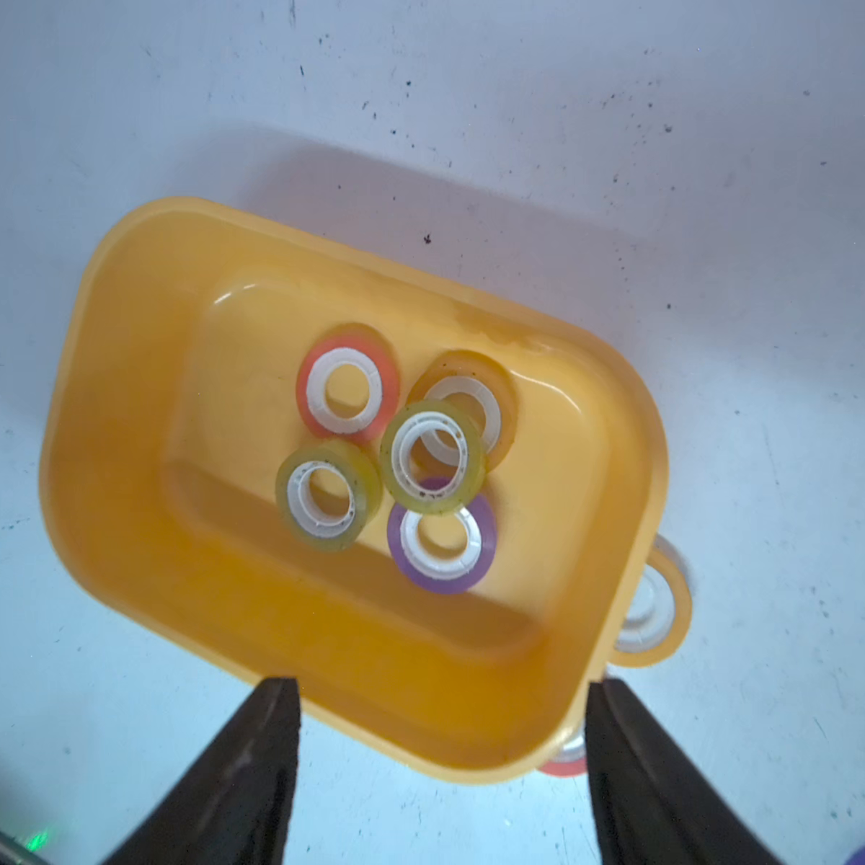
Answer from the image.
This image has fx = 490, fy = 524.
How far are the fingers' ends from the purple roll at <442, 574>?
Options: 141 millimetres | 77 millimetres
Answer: 141 millimetres
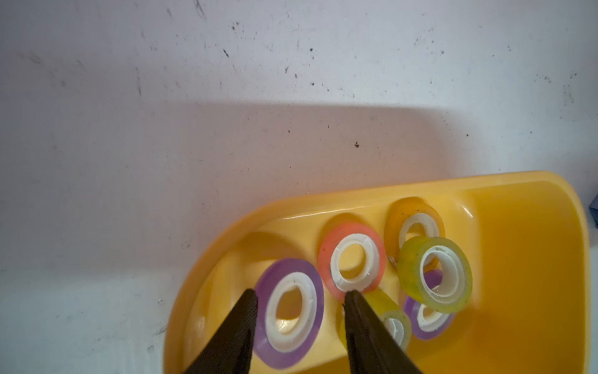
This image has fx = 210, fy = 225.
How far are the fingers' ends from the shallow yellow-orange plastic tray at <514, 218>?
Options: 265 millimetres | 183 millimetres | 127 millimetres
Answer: 183 millimetres
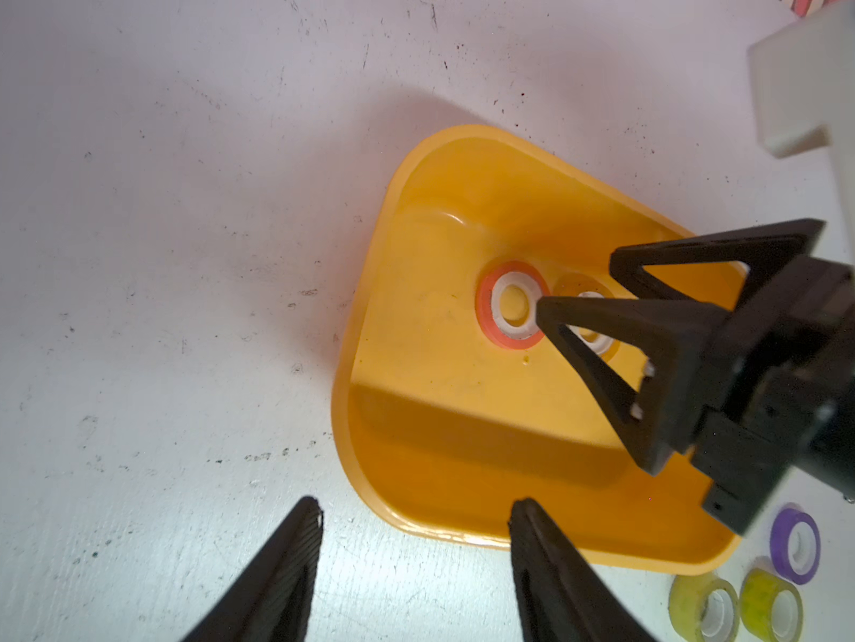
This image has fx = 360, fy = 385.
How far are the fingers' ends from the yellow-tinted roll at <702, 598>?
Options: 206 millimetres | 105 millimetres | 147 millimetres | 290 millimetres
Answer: 290 millimetres
